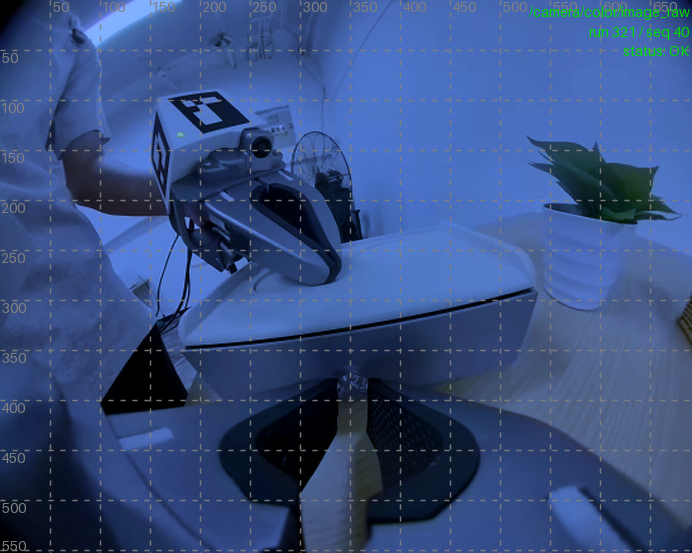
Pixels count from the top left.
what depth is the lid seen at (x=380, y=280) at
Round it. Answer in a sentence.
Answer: I'd say 0.13 m.
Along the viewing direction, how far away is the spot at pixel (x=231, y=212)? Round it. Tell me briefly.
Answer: Approximately 0.12 m.
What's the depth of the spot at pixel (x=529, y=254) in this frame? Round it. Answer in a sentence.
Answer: That's 0.25 m.
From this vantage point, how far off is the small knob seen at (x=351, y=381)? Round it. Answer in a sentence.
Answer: It's 0.11 m away.
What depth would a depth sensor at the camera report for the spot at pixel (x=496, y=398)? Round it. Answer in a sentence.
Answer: The spot at pixel (x=496, y=398) sits about 0.09 m away.
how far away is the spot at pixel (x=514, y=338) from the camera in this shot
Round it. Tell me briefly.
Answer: Looks like 0.10 m.
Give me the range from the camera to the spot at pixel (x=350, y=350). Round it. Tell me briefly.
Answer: Roughly 0.10 m from the viewpoint.
